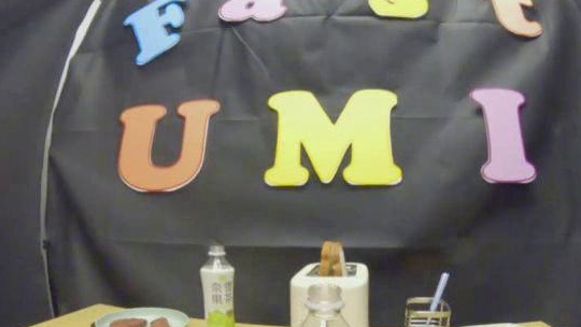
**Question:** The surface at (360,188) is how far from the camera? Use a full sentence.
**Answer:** Relative to the camera, the surface at (360,188) sits at a depth of 80.0 centimeters.

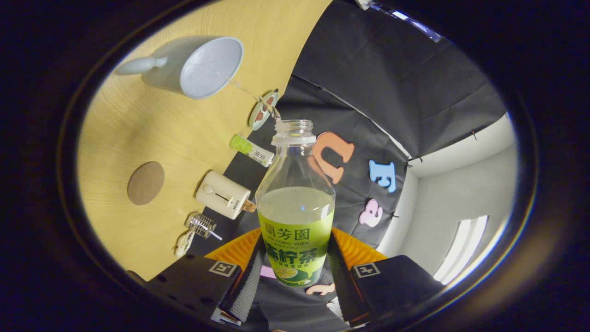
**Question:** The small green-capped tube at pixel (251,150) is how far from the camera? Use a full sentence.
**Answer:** Relative to the camera, the small green-capped tube at pixel (251,150) sits at a depth of 52.0 centimeters.

